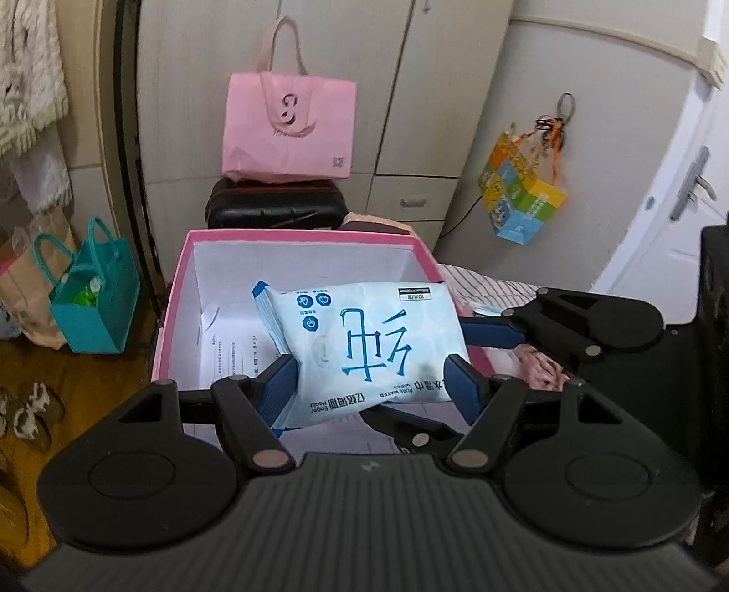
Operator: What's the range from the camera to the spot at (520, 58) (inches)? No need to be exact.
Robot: Roughly 33in from the viewpoint.
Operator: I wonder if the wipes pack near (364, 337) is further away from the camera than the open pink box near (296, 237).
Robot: No
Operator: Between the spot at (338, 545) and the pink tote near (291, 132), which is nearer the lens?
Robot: It looks like the spot at (338, 545) is nearer.
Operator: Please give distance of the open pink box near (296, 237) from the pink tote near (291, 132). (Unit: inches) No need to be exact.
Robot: Somewhere around 23in.
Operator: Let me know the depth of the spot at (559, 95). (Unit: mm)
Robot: 729mm or so.
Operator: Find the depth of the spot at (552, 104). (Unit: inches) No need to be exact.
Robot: Depth: 30in.
